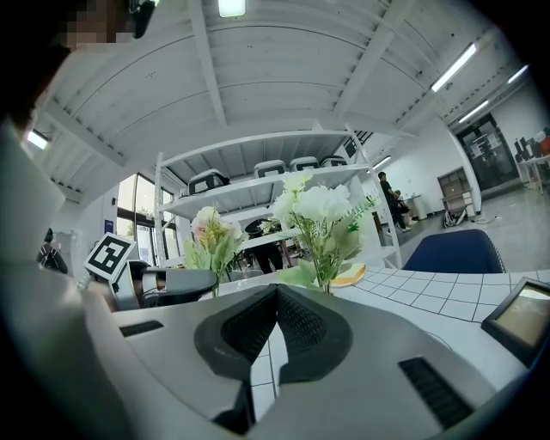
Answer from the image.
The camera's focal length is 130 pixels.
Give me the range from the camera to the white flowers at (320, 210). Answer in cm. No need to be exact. 18 cm
